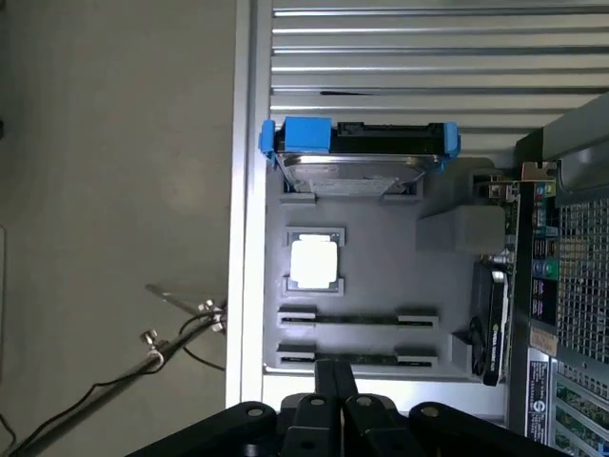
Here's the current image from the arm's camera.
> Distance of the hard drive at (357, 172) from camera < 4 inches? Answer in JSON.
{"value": false}
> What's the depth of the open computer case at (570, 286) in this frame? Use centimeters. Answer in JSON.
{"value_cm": 28.5}
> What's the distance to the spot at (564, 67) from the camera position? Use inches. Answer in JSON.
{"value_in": 14.0}
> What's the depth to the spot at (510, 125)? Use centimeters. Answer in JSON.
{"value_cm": 35.9}
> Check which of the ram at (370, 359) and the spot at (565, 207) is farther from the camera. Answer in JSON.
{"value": "ram at (370, 359)"}
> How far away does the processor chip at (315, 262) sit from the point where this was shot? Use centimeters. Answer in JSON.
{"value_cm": 34.5}
